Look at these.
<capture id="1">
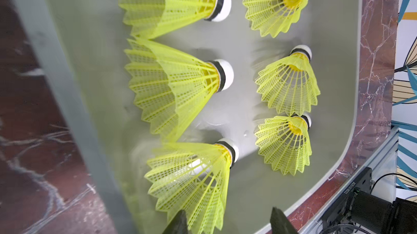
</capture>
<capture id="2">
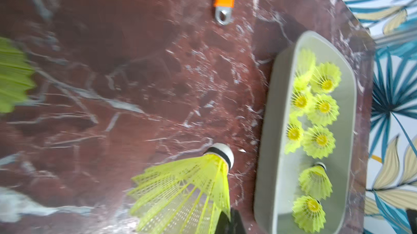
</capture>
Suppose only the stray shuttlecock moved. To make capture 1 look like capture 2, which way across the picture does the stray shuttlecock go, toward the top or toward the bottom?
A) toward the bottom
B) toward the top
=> A
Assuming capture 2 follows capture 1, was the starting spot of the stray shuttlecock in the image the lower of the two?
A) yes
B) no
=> B
